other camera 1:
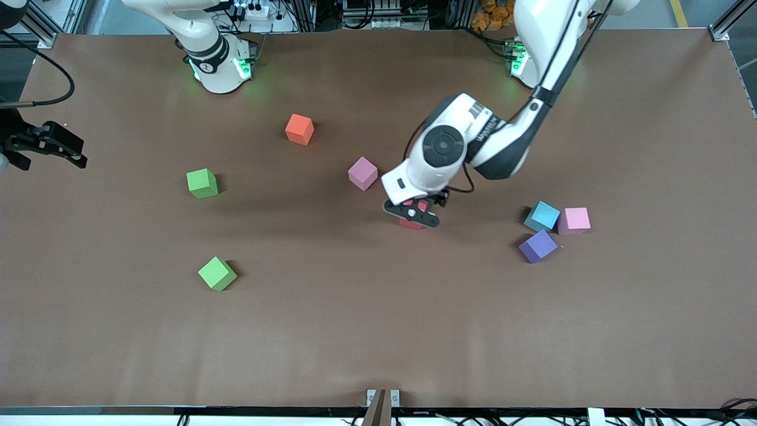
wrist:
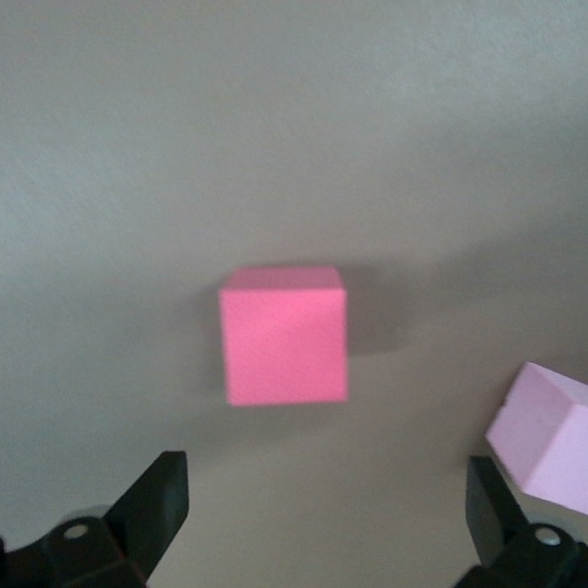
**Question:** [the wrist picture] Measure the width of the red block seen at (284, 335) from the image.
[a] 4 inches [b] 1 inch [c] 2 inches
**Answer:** c

